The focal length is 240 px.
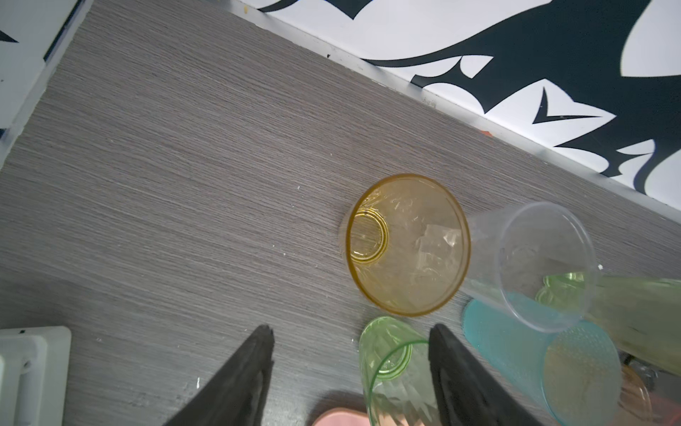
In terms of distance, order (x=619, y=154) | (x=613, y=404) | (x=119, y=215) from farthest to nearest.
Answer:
(x=619, y=154) > (x=119, y=215) > (x=613, y=404)

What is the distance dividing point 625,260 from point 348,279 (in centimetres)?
42.6

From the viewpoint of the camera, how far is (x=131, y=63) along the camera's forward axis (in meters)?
0.263

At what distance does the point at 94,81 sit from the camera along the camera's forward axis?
0.836 feet

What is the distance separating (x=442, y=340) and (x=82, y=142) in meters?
0.366

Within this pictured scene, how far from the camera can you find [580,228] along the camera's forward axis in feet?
0.589

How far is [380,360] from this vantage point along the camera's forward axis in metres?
0.193

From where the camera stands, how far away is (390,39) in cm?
29.5

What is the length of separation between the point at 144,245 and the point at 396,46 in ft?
1.179

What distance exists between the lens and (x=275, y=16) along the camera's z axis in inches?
12.35

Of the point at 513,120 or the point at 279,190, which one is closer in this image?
the point at 279,190

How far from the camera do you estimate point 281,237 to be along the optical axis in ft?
0.892

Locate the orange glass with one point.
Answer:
(409, 247)

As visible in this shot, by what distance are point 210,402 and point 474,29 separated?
33.8cm

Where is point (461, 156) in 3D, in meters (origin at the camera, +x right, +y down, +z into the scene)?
(0.152, -0.060, 0.325)

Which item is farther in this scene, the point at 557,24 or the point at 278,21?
the point at 278,21

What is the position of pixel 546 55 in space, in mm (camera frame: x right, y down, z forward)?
(210, -147, 253)

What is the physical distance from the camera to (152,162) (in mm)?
256
